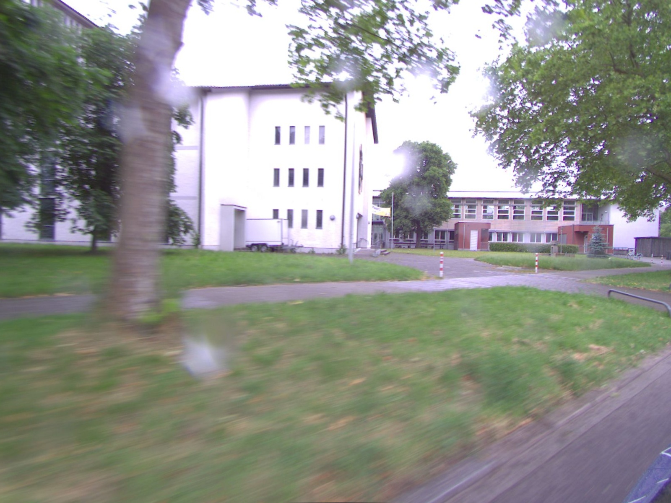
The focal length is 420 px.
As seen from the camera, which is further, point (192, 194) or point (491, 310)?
point (192, 194)

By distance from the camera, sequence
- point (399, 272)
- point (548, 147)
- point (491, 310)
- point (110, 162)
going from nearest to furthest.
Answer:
point (491, 310) → point (399, 272) → point (110, 162) → point (548, 147)

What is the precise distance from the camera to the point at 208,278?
394 inches

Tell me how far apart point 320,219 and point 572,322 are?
24319mm

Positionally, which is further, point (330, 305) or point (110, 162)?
point (110, 162)

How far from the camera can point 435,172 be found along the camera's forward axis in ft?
175

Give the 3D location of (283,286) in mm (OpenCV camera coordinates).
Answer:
(-1231, 805, 9904)

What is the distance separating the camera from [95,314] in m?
4.47

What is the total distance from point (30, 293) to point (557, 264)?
23.5m

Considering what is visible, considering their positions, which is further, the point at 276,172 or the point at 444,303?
the point at 276,172

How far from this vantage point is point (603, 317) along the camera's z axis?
25.6ft

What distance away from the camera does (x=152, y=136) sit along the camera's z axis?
4.47 m

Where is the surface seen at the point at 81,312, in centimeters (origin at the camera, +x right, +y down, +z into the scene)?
(-294, 67, 486)

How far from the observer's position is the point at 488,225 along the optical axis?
57.7 m

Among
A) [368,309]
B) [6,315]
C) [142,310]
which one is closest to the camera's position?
[142,310]

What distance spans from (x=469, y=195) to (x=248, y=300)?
61.9m

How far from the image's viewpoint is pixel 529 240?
6346 cm

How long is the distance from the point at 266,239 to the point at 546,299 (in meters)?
22.2

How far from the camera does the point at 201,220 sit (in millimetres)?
25206

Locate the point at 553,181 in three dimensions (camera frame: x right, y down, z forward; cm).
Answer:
(1225, -378, 2324)

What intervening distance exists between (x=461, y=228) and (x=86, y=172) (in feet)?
157

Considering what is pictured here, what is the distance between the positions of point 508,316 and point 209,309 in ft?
16.4

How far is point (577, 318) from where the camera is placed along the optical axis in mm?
7391
